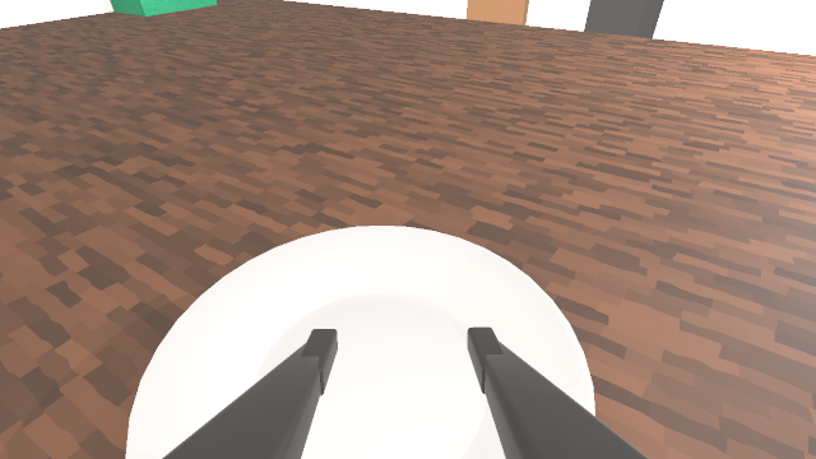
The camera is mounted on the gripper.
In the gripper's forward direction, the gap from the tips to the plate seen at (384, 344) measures 4.9 cm.
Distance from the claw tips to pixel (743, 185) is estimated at 34.1 cm.
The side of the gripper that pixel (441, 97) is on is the right.
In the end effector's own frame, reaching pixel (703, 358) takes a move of 14.9 cm right, 3.2 cm down and 4.2 cm forward.
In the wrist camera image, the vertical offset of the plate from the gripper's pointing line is 2.6 cm down.
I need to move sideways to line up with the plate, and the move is 0.9 cm left.
